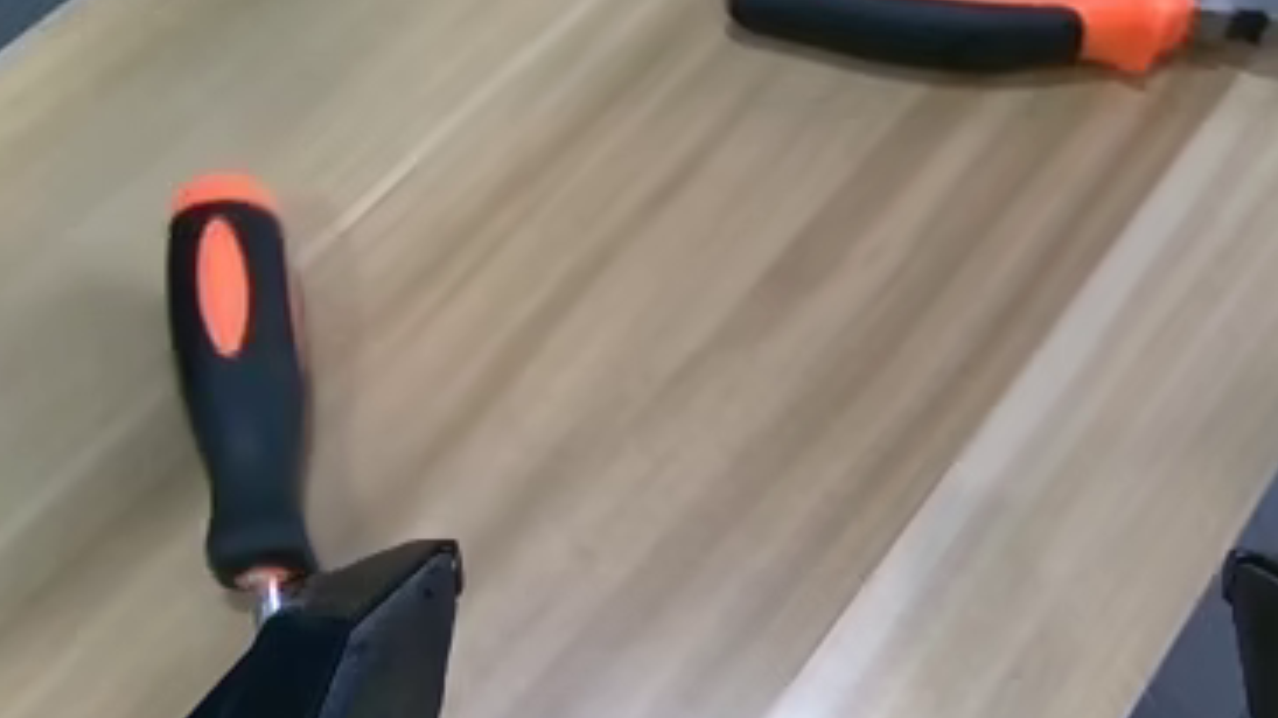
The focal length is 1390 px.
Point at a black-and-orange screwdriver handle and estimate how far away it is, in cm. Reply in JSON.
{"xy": [243, 380], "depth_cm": 25.7}
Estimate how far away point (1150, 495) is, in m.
0.267
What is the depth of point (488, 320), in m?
0.286
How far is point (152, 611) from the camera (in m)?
0.256
